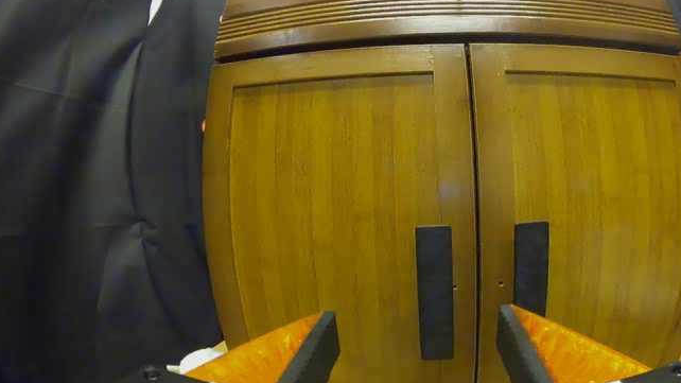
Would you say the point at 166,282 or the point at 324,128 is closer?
the point at 324,128

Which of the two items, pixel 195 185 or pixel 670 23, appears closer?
pixel 670 23

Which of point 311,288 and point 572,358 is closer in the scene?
point 572,358

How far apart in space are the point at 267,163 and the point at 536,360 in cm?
30.5

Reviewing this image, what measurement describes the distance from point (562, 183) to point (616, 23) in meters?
0.228

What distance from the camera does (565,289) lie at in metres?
0.276

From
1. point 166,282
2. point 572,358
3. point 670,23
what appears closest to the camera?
point 572,358

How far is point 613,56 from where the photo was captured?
0.801ft

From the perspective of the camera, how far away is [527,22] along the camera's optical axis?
0.889 ft

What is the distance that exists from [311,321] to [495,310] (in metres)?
0.232

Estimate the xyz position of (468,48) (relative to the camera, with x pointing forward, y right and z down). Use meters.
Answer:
(0.294, 0.123, -0.163)

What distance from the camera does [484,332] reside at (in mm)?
300

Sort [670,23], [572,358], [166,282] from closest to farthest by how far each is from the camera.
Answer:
[572,358] < [670,23] < [166,282]

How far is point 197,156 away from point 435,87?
909 mm

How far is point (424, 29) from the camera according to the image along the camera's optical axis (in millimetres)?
298

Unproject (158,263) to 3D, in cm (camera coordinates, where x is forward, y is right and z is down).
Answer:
(97.2, -60.1, 27.1)

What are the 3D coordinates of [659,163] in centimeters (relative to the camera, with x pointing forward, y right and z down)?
(23.6, 32.6, -2.4)

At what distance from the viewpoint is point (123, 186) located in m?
0.941

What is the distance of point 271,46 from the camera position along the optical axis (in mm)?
338

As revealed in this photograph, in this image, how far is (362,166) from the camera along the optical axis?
0.320 m

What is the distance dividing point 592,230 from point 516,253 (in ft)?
0.327

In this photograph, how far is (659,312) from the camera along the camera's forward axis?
234 mm

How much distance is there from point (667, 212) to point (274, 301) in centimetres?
44.2
